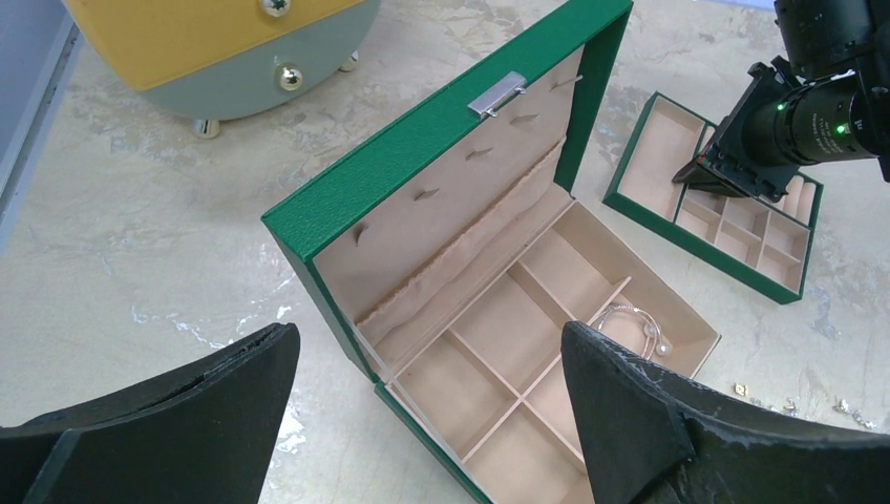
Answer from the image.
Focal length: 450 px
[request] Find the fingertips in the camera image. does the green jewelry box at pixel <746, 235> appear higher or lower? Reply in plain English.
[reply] In the camera image, the green jewelry box at pixel <746, 235> appears higher than the fingertips.
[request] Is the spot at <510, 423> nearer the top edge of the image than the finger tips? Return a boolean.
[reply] False.
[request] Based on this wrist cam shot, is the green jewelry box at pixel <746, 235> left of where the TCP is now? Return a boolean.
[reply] false
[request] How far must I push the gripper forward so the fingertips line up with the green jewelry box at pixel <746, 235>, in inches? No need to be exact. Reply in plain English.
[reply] Looks like 10 inches.
